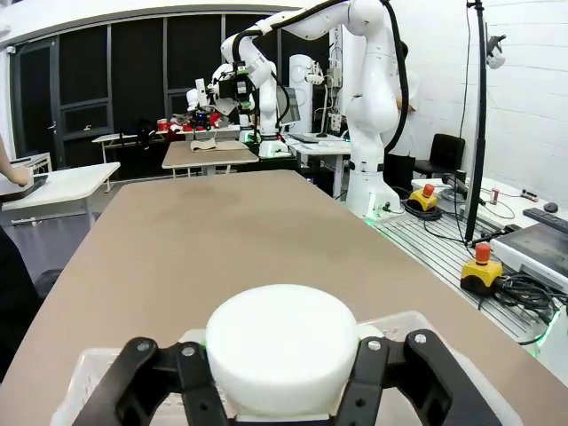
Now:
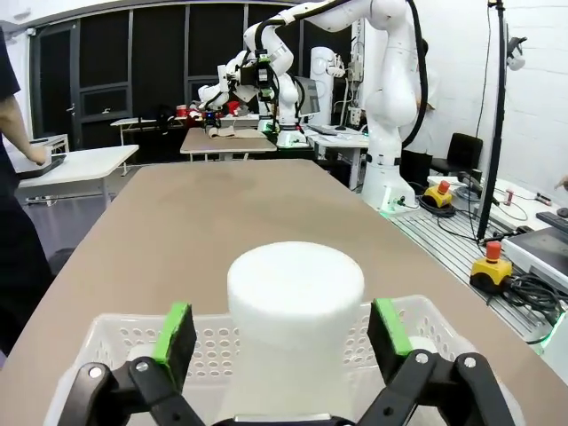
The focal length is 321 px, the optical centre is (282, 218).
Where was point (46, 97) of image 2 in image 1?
[27, 115]
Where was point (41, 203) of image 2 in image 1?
[26, 224]
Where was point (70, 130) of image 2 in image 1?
[52, 148]
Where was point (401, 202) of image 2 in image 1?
[386, 208]
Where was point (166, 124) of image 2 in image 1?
[147, 139]
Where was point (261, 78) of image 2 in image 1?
[240, 91]
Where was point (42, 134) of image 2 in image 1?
[24, 153]
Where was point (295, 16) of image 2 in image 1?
[273, 26]
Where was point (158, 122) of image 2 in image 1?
[139, 136]
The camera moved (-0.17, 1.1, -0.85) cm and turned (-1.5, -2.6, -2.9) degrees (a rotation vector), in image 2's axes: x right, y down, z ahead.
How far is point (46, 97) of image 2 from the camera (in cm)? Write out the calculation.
Same point in image 1: (27, 115)
Lens distortion: too large to triangulate
Depth by eye ≈ 366.4 cm
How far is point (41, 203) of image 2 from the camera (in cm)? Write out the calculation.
Same point in image 1: (26, 224)
Lens distortion: too large to triangulate
Depth by eye ≈ 313.4 cm
